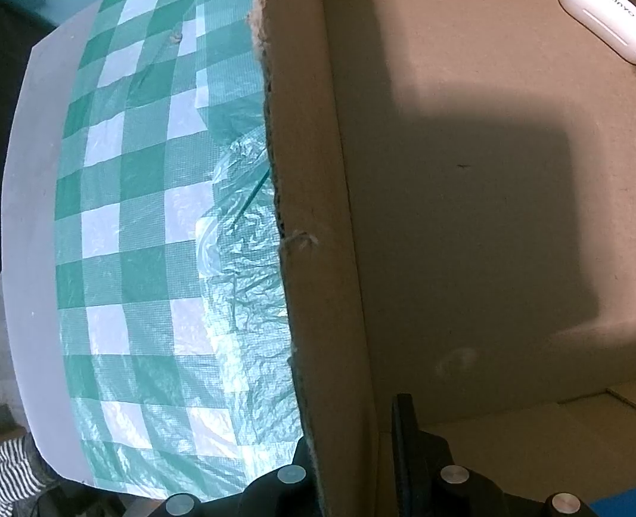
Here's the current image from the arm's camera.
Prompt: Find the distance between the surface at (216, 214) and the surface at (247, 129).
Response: Estimated: 2 in.

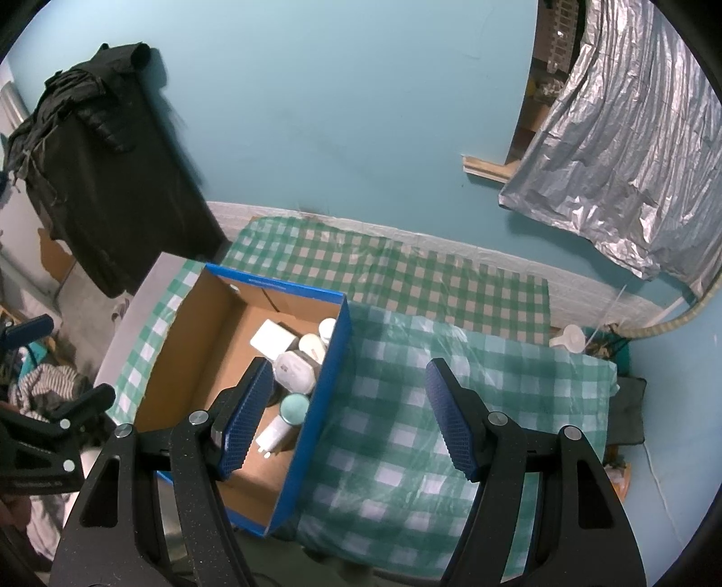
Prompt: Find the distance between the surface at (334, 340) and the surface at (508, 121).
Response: Estimated: 23 in.

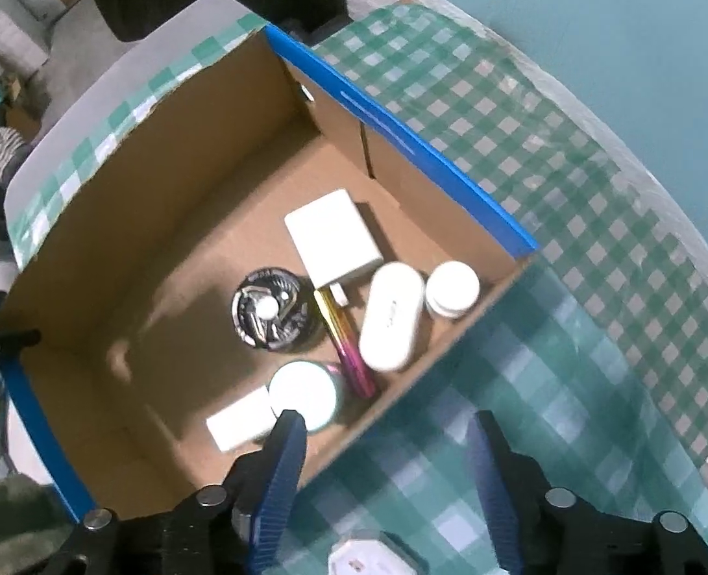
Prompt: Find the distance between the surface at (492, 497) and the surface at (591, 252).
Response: Estimated: 25 in.

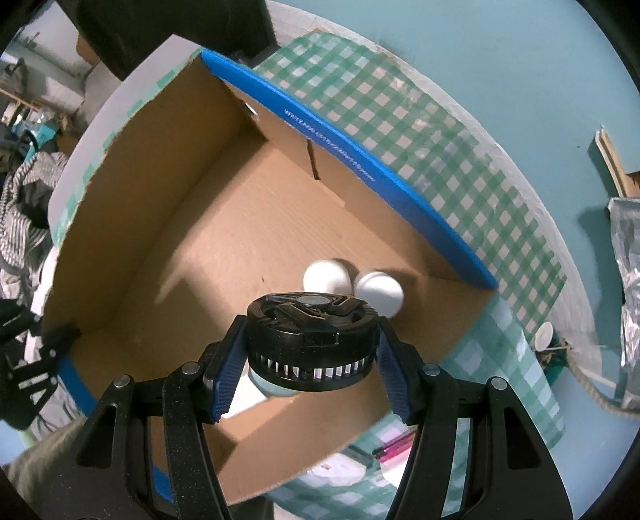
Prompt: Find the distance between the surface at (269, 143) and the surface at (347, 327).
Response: Estimated: 7 in.

